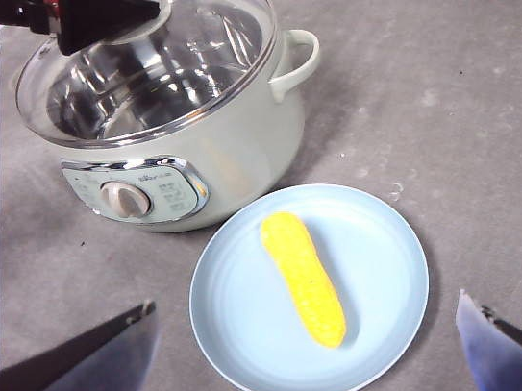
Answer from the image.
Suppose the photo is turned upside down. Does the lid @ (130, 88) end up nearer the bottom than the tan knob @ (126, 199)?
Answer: yes
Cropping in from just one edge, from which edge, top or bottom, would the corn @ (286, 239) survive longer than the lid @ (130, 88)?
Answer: top
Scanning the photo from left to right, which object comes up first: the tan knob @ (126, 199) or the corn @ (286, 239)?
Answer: the tan knob
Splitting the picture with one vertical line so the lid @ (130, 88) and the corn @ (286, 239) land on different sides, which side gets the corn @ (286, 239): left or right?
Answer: right
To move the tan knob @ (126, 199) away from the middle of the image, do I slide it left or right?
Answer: left
